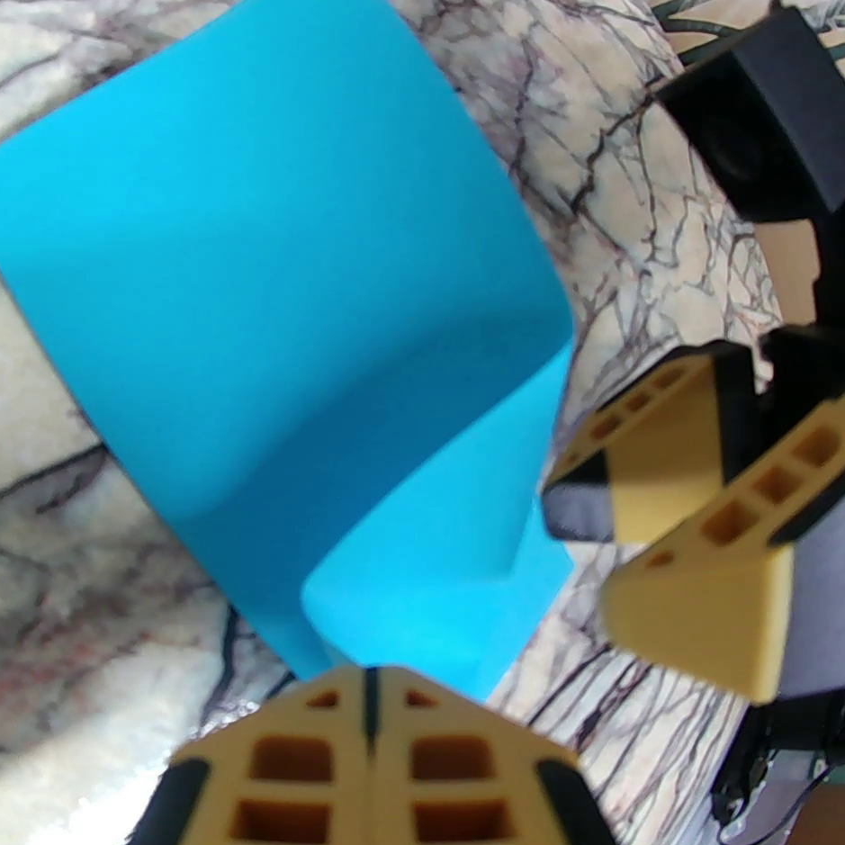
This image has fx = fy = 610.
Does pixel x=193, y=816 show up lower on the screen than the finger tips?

yes

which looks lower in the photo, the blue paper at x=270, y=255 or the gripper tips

the gripper tips

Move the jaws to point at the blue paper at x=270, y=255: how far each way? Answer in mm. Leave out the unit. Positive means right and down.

(-15, -51)

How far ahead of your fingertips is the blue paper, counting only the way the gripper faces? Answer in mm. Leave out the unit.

69

